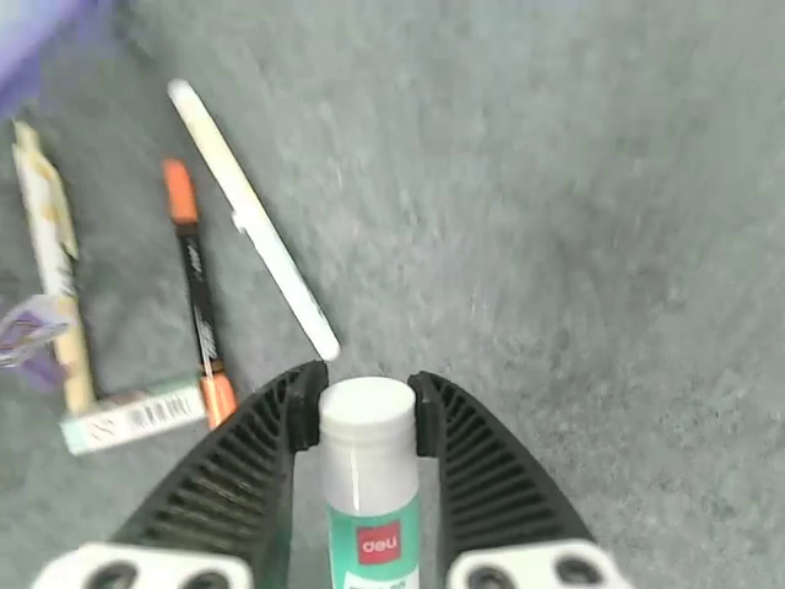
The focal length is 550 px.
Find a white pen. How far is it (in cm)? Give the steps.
Location: (252, 221)
Endpoints: (173, 81), (331, 360)
Apparent size = sqrt((331 - 173)^2 + (360 - 81)^2) = 321 px
Real size: about 15.5 cm
Distance from the camera = focal length * real size / apparent size = 550 * 15.5 / 321 = 26.6 cm
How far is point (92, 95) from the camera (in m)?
0.261
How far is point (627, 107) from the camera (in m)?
0.298
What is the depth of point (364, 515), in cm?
11.7
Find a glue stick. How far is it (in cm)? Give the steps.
Location: (369, 480)
Endpoints: (322, 485), (419, 481)
Apparent size = sqrt((419 - 322)^2 + (485 - 481)^2) = 97 px
Real size: about 2.1 cm
Distance from the camera = focal length * real size / apparent size = 550 * 2.1 / 97 = 11.9 cm
